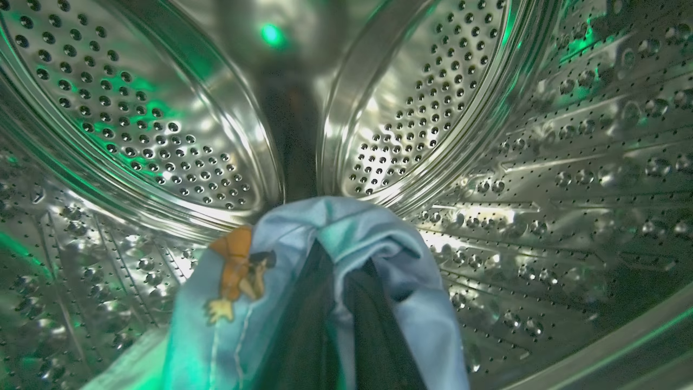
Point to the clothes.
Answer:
[379,238]

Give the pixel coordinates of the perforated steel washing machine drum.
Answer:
(162, 135)

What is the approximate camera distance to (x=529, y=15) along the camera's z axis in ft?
0.723

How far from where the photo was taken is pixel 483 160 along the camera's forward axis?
284 mm

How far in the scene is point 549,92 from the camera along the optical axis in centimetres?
23.5
